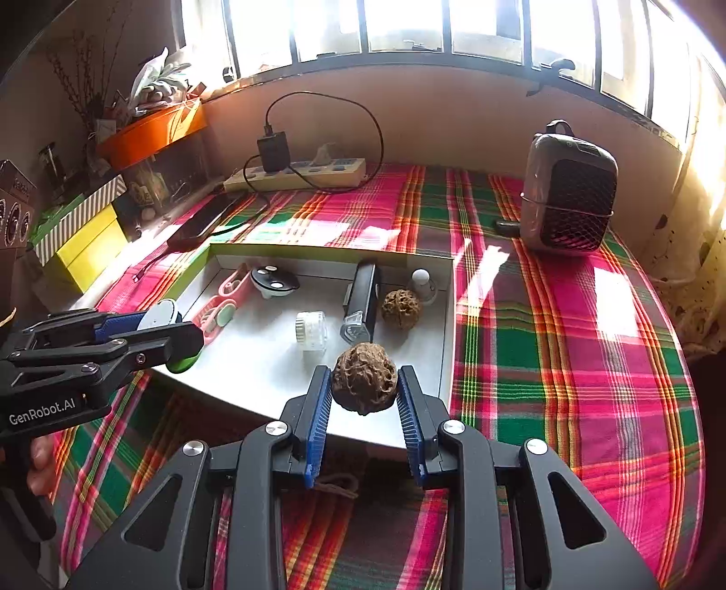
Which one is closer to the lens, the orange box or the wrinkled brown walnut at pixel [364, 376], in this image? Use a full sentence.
In the comparison between the orange box and the wrinkled brown walnut at pixel [364, 376], the closer to the camera is the wrinkled brown walnut.

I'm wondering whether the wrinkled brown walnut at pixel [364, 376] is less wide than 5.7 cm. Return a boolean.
True

